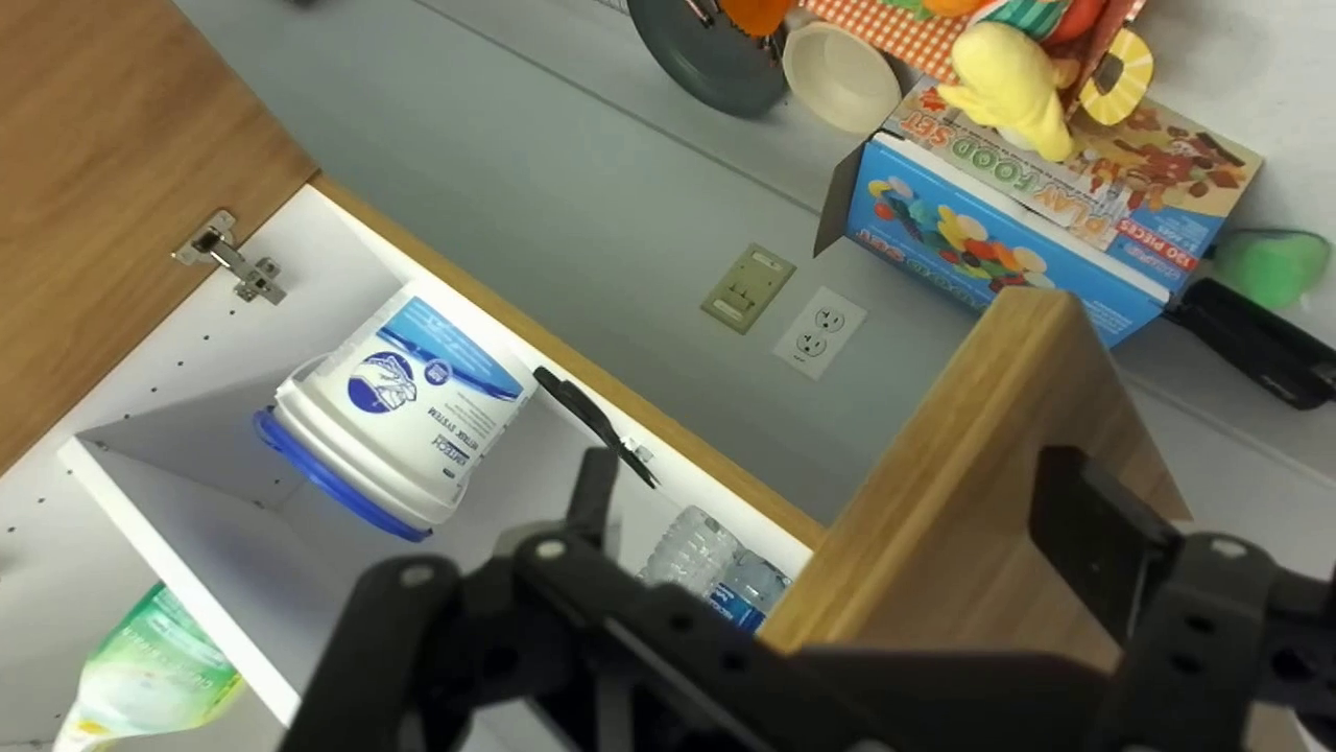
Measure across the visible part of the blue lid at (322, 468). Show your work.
Physical size ~ 18.0 cm
Edges: (253, 415), (417, 542)
Apparent size = sqrt((417 - 253)**2 + (542 - 415)**2) = 207 px
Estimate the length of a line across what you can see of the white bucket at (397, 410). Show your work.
Physical size ~ 16.2 cm
Edges: (336, 351), (480, 459)
Apparent size = sqrt((480 - 336)**2 + (459 - 351)**2) = 180 px
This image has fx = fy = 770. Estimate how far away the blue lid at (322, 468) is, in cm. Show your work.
Distance = focal length * physical size / apparent size = 770 * 18.0 / 207 = 67.0 cm
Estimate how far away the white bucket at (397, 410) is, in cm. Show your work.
Distance = focal length * physical size / apparent size = 770 * 16.2 / 180 = 69.3 cm
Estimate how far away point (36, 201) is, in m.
0.535
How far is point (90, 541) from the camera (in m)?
0.724
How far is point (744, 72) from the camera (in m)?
0.974
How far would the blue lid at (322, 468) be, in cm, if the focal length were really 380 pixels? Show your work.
Distance = focal length * physical size / apparent size = 380 * 18.0 / 207 = 33.0 cm
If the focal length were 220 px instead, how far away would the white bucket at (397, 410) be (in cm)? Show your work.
Distance = focal length * physical size / apparent size = 220 * 16.2 / 180 = 19.8 cm
